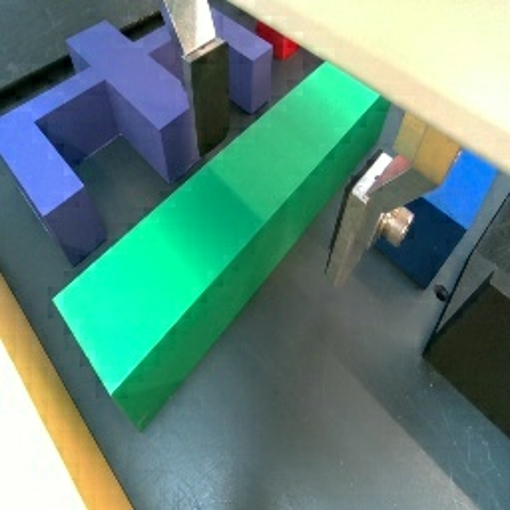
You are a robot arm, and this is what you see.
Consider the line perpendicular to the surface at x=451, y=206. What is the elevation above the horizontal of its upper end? 89 degrees
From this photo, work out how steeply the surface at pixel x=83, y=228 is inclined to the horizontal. 90 degrees
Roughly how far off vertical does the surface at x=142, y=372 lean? 1 degree
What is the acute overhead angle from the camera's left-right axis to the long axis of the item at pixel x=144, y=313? 48 degrees
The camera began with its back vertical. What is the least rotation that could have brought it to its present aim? 54 degrees
